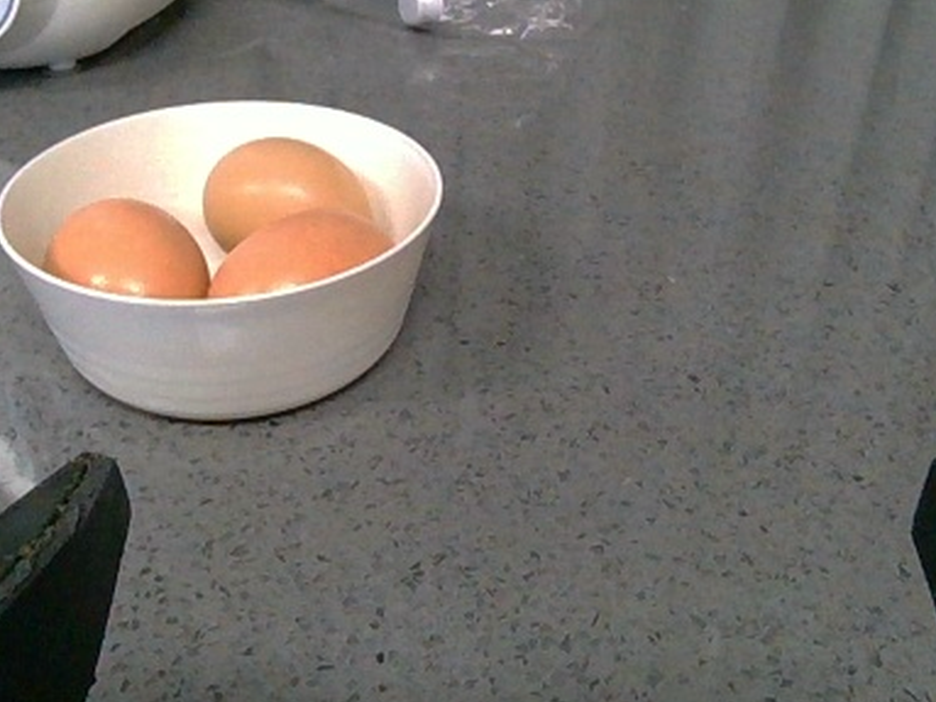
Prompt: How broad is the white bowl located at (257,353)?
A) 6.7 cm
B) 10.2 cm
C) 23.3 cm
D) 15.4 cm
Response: B) 10.2 cm

